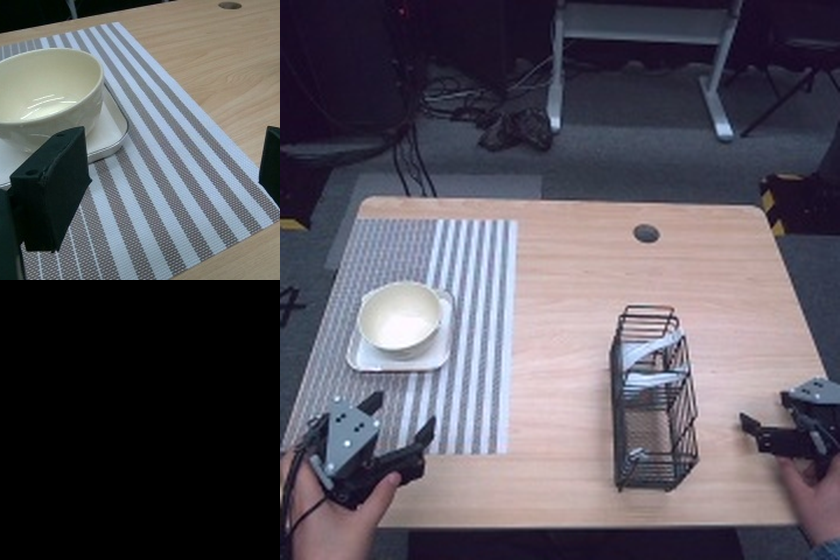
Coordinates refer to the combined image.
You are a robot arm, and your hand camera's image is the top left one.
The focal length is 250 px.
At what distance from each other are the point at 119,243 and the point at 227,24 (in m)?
0.44

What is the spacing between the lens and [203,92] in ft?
1.05

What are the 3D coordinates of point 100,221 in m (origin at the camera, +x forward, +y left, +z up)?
(0.208, 0.031, -0.066)

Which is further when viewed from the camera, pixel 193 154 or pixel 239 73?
pixel 239 73

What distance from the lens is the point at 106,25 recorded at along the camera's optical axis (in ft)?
1.62

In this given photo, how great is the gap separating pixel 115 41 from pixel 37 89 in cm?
20.1

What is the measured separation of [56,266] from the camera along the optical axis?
186 millimetres

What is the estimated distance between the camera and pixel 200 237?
0.19m

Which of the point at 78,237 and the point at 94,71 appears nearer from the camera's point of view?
the point at 78,237

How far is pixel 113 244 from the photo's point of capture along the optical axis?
0.637 feet

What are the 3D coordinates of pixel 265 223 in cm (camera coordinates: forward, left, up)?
(19.5, -10.0, -6.6)

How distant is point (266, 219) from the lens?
0.646 ft

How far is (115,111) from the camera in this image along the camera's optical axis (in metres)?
0.29

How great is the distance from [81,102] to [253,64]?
0.898 ft

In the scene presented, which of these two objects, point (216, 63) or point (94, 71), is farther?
point (216, 63)

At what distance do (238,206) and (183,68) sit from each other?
0.23 meters

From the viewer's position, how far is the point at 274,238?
7.33 inches
